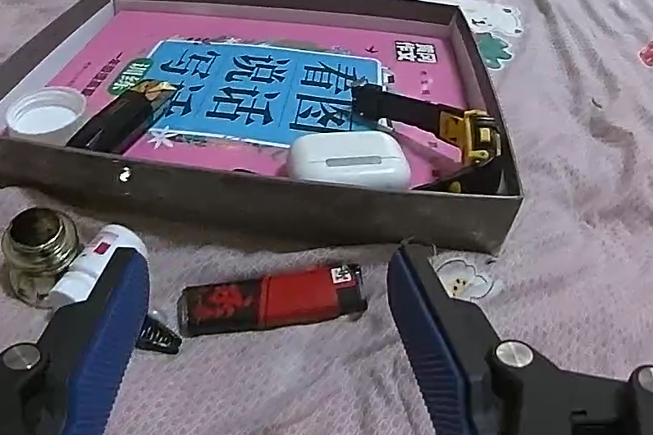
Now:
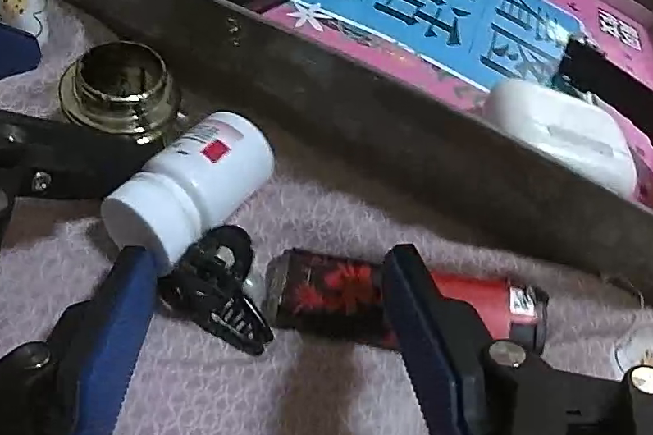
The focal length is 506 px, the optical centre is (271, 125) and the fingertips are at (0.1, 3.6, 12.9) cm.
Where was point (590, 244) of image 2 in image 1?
[380, 226]
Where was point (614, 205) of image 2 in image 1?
[388, 196]
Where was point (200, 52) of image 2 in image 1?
[92, 189]
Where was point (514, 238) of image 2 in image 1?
[332, 237]
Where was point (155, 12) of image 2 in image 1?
[60, 171]
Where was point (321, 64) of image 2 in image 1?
[166, 175]
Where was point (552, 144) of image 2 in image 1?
[332, 172]
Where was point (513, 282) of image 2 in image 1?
[332, 265]
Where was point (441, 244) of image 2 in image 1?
[278, 256]
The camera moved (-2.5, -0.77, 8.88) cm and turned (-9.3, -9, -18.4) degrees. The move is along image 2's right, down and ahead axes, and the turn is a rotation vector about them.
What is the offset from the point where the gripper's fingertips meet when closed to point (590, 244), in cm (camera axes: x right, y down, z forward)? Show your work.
Match in image 1: (380, 226)
Lens distortion: too large to triangulate
Estimated depth ≈ 12.7 cm
Right of the camera ≈ 9.6 cm
Down from the camera ≈ 3.6 cm
Offset = (right, down, depth) - fingertips = (9.6, 3.6, 12.7) - (0.1, 3.6, 12.9) = (9.5, 0.0, -0.2) cm
Between the fingers? no
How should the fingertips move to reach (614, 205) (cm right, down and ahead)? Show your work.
Match in image 1: (388, 196)
Lens distortion: too large to triangulate
Estimated depth ≈ 11.4 cm
Right of the camera ≈ 9.4 cm
Down from the camera ≈ 2.2 cm
Offset = (right, down, depth) - fingertips = (9.4, 2.2, 11.4) - (0.1, 3.6, 12.9) = (9.3, -1.4, -1.5) cm
Between the fingers? no
